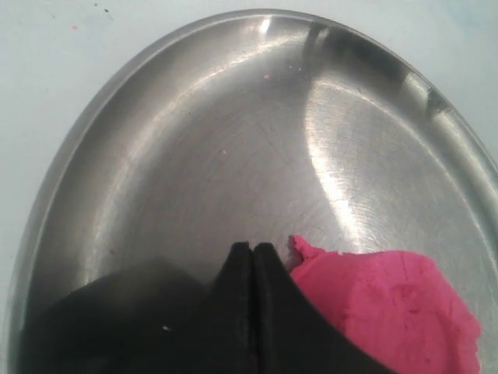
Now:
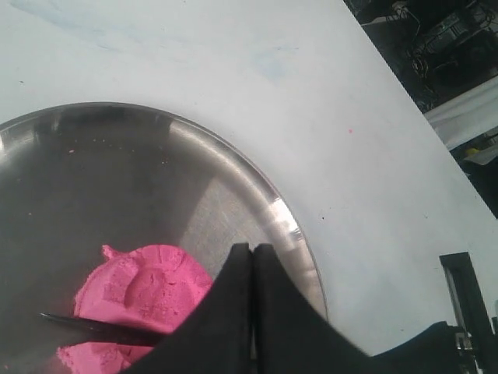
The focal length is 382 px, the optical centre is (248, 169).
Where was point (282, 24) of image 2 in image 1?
out of view
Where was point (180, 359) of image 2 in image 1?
on the gripper
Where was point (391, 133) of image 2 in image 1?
out of view
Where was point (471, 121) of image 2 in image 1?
out of view
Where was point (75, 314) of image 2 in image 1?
hidden
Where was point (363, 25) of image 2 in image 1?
out of view
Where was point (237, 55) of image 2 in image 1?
out of view
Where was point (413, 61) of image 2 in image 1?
out of view
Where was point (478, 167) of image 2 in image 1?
out of view
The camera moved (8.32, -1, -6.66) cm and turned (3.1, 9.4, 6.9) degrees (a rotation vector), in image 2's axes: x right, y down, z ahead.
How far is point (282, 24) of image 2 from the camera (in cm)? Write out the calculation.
Match in image 1: out of view, so can't triangulate
Estimated depth ≈ 49.6 cm
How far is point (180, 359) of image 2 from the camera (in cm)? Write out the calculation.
Match in image 1: it moves with the camera, so can't triangulate
Estimated depth ≈ 6.2 cm
